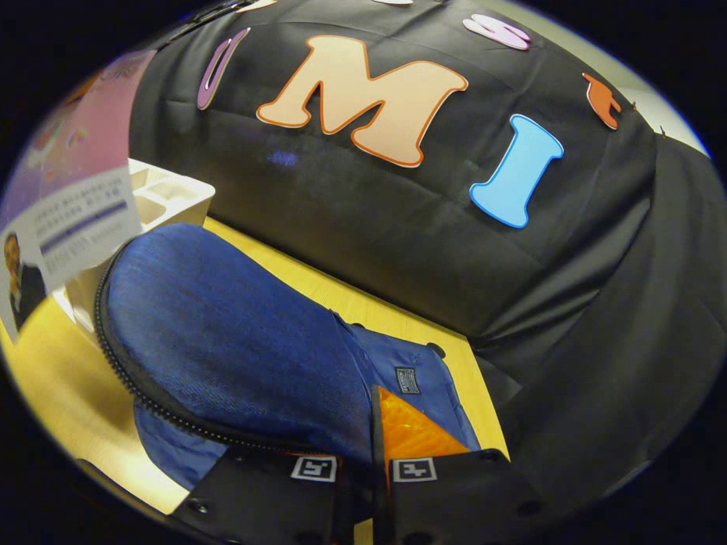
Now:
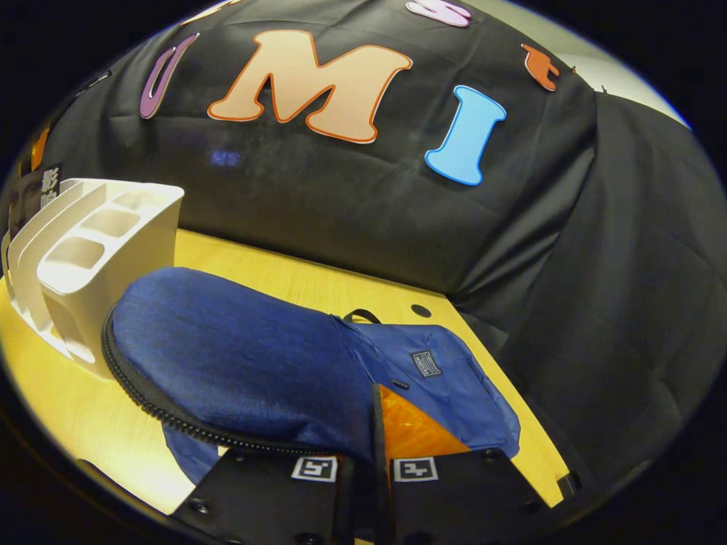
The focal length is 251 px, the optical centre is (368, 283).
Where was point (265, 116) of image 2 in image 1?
[311, 125]
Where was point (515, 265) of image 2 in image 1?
[546, 317]
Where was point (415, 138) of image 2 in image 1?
[463, 167]
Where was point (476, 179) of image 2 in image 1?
[522, 222]
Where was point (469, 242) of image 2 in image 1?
[503, 287]
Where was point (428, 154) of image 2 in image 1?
[473, 187]
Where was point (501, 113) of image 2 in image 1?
[558, 150]
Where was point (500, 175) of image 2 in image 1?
[548, 220]
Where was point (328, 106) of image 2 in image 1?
[376, 122]
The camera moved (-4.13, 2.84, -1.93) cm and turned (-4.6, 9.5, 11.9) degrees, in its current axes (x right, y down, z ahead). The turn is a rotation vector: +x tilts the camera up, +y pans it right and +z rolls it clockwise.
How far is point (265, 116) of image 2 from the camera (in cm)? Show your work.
Same point in image 1: (311, 125)
Lens distortion: too large to triangulate
Estimated depth ≈ 36.8 cm
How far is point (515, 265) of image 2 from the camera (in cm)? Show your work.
Same point in image 1: (546, 317)
Lens distortion: too large to triangulate
Estimated depth ≈ 68.2 cm
